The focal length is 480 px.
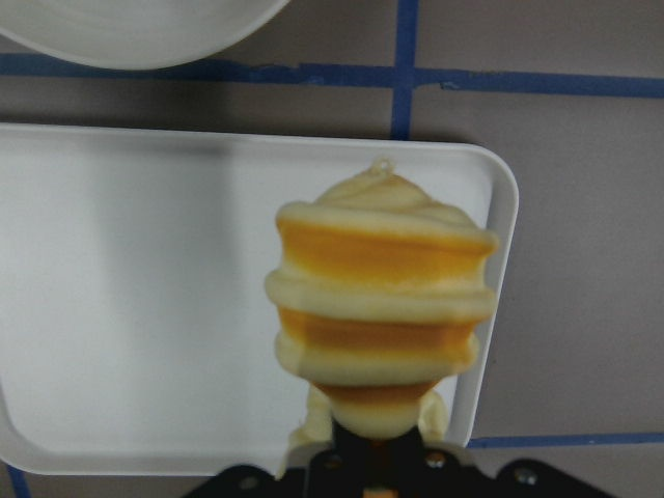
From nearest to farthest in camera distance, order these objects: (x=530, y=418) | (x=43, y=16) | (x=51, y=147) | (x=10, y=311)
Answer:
(x=43, y=16)
(x=51, y=147)
(x=10, y=311)
(x=530, y=418)

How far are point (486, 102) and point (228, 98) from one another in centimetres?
12.8

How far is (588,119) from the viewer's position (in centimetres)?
24.9

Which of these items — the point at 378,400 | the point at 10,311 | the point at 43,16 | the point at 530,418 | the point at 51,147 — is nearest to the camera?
the point at 378,400

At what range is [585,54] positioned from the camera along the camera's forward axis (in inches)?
9.30

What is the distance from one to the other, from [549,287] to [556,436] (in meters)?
0.12

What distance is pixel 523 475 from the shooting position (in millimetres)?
104

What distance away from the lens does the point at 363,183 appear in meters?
0.14

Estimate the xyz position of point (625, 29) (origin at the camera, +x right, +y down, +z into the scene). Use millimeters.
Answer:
(141, -107, 233)

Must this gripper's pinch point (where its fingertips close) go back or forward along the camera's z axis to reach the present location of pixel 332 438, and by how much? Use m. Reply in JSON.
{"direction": "back", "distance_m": 0.028}

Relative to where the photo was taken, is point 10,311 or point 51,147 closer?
point 51,147

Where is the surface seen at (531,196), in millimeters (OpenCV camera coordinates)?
(108, -29, 264)

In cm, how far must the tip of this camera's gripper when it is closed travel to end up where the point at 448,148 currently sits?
14.2

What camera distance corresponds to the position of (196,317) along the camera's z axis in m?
0.28

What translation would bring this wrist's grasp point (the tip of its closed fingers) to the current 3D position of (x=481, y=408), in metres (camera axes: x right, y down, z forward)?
(0.087, 0.048, 0.161)

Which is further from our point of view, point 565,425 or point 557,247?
point 565,425

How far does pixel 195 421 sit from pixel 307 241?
0.23 meters

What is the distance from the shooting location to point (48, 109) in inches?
9.15

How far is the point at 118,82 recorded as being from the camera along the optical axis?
0.23 metres

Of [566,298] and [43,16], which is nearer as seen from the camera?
[43,16]

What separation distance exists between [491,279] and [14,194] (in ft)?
0.85

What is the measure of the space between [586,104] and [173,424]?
0.30 m

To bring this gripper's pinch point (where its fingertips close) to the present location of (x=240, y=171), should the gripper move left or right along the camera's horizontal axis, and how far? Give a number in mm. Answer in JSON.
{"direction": "left", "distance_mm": 60}

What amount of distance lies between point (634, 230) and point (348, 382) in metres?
0.23

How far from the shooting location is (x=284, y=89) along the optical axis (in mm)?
235

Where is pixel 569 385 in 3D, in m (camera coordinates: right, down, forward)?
(0.155, 0.090, 0.318)

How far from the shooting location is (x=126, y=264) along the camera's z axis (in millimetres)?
265
